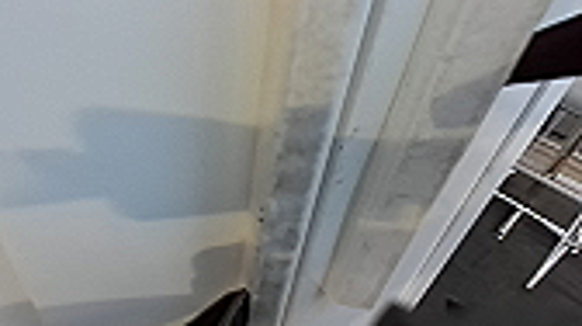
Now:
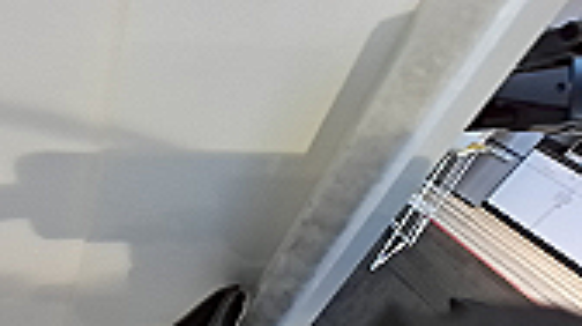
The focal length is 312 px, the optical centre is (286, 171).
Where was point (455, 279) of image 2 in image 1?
out of view
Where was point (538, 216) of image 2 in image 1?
out of view
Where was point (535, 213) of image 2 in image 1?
out of view
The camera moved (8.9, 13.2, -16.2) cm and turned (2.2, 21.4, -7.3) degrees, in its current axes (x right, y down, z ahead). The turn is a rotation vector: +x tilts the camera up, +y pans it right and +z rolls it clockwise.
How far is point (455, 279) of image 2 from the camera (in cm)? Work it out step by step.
Same point in image 1: out of view, so can't triangulate
Estimated depth ≈ 204.7 cm
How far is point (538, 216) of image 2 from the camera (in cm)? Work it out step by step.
Same point in image 1: out of view, so can't triangulate
Estimated depth ≈ 311.5 cm
